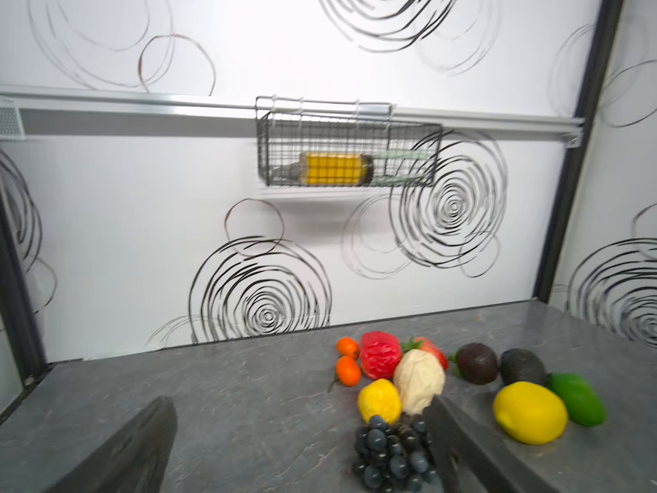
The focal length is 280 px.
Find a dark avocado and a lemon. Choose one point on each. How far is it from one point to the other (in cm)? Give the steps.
Dark avocado: pixel (520, 363), depth ~ 42.2 cm
Lemon: pixel (531, 413), depth ~ 33.8 cm
Difference in the image plane ~ 5.8 cm
Depth difference = 42.2 - 33.8 = 8.4 cm
Straight-line distance = sqrt(difference in the image plane**2 + depth difference**2) = sqrt(5.8**2 + 8.4**2) = 10.2 cm
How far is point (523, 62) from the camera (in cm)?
61.6
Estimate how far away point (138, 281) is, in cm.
55.1
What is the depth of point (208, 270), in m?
0.580
